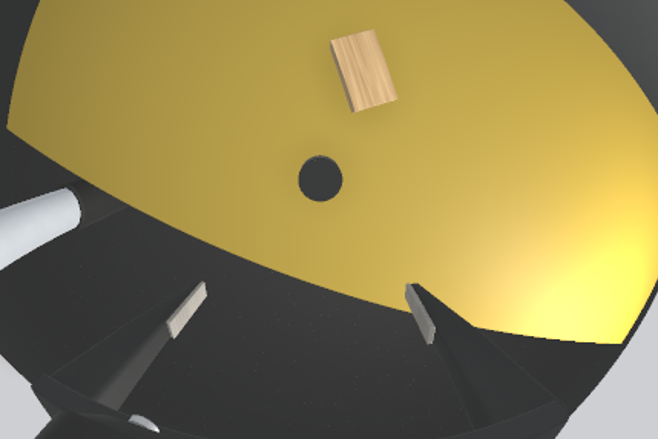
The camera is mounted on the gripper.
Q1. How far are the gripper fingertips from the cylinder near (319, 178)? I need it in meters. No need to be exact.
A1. 0.25m.

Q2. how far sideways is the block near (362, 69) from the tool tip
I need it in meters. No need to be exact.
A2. 0.05m right.

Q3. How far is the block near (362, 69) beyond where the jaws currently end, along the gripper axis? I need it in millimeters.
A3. 245mm.

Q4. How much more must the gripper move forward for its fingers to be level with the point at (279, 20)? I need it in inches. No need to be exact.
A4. 11in.

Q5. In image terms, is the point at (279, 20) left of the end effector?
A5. Yep.

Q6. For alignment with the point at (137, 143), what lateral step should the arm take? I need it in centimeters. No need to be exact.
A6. 28cm left.

